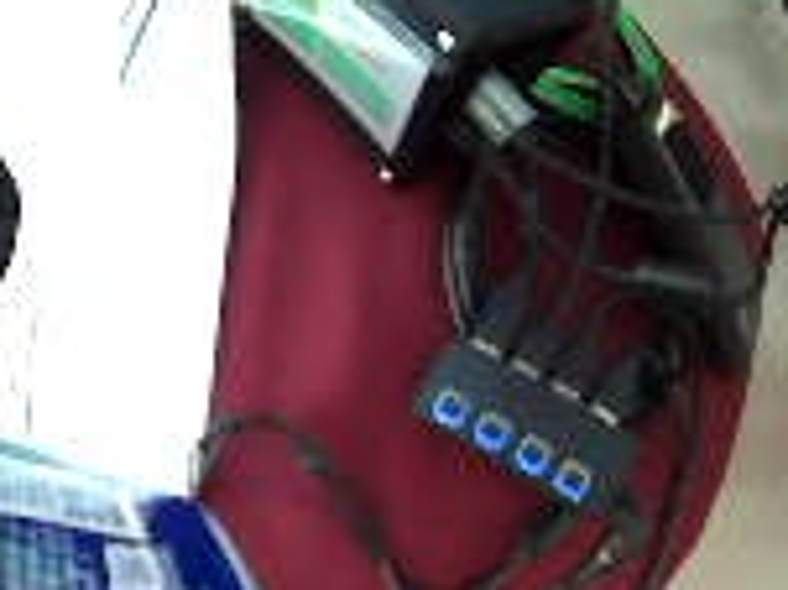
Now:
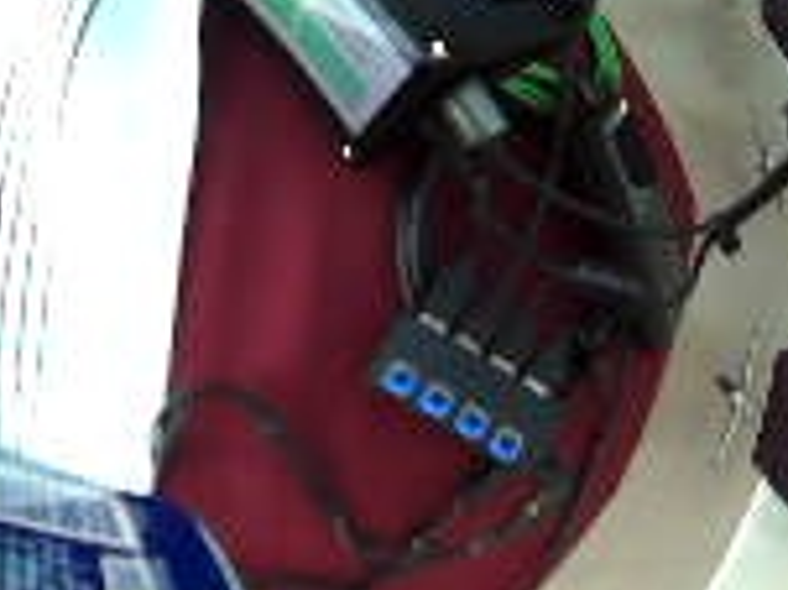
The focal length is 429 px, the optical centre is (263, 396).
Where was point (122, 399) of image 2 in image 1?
[163, 431]
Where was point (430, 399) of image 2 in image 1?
[484, 430]
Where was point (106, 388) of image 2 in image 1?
[148, 420]
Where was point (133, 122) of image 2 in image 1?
[173, 158]
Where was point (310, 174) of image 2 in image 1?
[351, 203]
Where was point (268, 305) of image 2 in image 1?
[312, 335]
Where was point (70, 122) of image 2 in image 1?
[114, 161]
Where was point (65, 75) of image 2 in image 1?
[109, 117]
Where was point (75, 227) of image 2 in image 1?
[120, 260]
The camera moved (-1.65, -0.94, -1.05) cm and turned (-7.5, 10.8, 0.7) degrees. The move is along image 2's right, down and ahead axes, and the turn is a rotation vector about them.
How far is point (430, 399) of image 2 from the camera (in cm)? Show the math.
Same point in image 1: (484, 430)
Lens distortion: too large to triangulate
Estimated depth ≈ 17.4 cm
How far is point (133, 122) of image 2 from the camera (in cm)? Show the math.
Same point in image 1: (173, 158)
Lens distortion: too large to triangulate
Estimated depth ≈ 16.3 cm
